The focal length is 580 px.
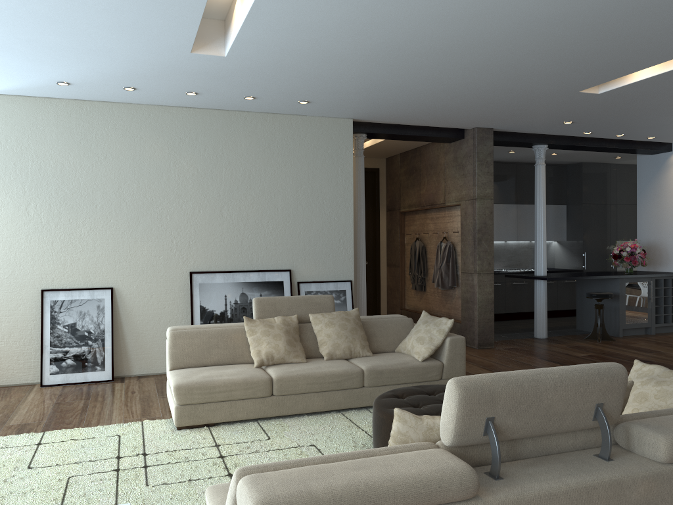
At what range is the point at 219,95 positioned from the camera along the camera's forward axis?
609 cm

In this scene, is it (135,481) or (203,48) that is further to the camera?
(203,48)

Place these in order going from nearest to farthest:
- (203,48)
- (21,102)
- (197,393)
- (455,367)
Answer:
(197,393) < (203,48) < (455,367) < (21,102)

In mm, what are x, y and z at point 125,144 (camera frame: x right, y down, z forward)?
(-2301, -1174, 6367)

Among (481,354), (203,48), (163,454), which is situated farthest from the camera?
(481,354)

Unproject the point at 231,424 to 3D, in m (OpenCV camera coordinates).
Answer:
(-0.83, 1.36, 4.60)

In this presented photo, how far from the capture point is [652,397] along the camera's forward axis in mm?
3015

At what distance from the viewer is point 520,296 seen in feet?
35.5

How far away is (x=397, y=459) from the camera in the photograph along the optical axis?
197cm

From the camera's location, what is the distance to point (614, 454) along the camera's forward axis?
230cm

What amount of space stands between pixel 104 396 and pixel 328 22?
396 centimetres

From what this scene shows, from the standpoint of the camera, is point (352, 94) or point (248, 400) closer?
point (248, 400)

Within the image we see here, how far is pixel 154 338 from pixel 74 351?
812 millimetres

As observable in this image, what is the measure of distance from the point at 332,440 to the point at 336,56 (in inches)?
120

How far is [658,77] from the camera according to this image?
18.3 feet

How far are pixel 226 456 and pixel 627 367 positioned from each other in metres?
4.92

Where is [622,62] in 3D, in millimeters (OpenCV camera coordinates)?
(2487, -1657, 5077)

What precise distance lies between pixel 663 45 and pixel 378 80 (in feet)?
7.85

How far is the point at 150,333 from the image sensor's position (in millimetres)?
6472

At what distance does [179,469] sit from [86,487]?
0.54 metres

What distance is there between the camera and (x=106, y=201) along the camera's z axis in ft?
20.7

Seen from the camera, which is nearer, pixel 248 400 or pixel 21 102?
pixel 248 400

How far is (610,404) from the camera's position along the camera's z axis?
2.30 metres
